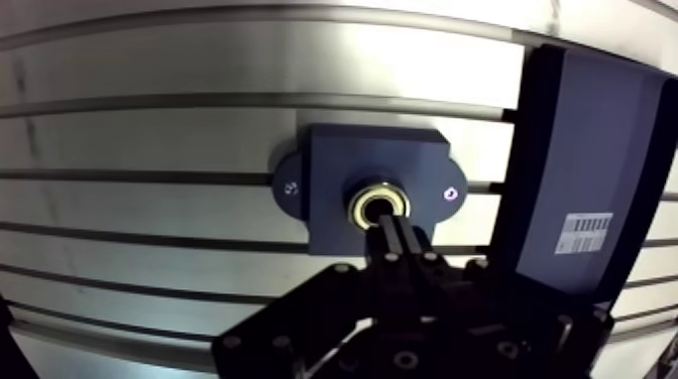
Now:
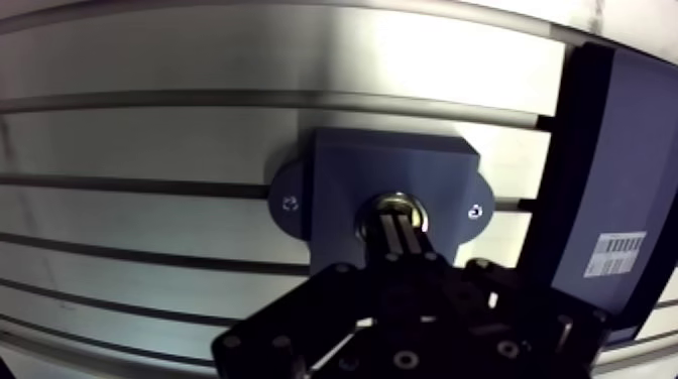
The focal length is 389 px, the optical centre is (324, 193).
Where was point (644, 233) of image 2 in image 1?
[611, 213]
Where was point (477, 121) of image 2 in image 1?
[450, 115]
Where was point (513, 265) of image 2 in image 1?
[487, 243]
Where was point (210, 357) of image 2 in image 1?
[216, 333]
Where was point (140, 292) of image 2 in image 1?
[154, 274]
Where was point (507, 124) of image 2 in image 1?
[475, 117]
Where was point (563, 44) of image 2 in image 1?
[523, 46]
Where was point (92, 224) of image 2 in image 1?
[111, 212]
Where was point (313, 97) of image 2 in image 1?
[306, 98]
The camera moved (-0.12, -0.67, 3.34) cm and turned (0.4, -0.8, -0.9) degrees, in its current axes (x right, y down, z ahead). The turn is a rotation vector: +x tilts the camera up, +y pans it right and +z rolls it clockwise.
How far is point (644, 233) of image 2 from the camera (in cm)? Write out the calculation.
Match in image 1: (611, 213)
Lens distortion: too large to triangulate
Depth by eye ≈ 20.5 cm
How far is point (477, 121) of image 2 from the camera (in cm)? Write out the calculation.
Match in image 1: (450, 115)
Lens distortion: too large to triangulate
Depth by eye ≈ 18.4 cm
